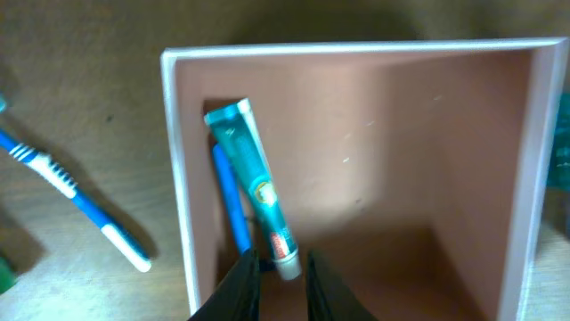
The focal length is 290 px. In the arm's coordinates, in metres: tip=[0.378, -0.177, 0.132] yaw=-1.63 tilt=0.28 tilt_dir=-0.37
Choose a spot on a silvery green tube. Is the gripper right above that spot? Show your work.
Silvery green tube: at (230, 121)
Spot straight below the gripper: (270, 175)
Gap right in the image ≈ -0.028 m
Gap up in the image ≈ 0.040 m
Image right, in the arm's axes = (cos(yaw), sin(yaw)) = (cos(-1.63), sin(-1.63)) = (-0.059, -0.998)
Image up, in the arm's axes = (-sin(yaw), cos(yaw)) = (0.998, -0.059)
Move = gap right × image right + gap up × image up = -0.028 × (-0.059, -0.998) + 0.040 × (0.998, -0.059) = (0.042, 0.026) m
Goal = tip + move = (0.378, -0.177) + (0.042, 0.026) = (0.420, -0.151) m
Length of the move = √(0.042² + 0.026²) = 0.049 m
Lined up (within 0.02 m)? 0.049 ≥ 0.02, so no
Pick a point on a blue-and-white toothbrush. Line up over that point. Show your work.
Blue-and-white toothbrush: at (36, 160)
Spot straight below the gripper: (270, 175)
Gap right in the image ≈ -0.166 m
Gap up in the image ≈ 0.013 m
Image right, in the arm's axes = (cos(yaw), sin(yaw)) = (cos(-1.63), sin(-1.63)) = (-0.059, -0.998)
Image up, in the arm's axes = (-sin(yaw), cos(yaw)) = (0.998, -0.059)
Move = gap right × image right + gap up × image up = -0.166 × (-0.059, -0.998) + 0.013 × (0.998, -0.059) = (0.023, 0.165) m
Goal = tip + move = (0.378, -0.177) + (0.023, 0.165) = (0.401, -0.012) m
Length of the move = √(0.023² + 0.165²) = 0.167 m
Already lined up (within 0.02 m)? 0.167 ≥ 0.02, so no
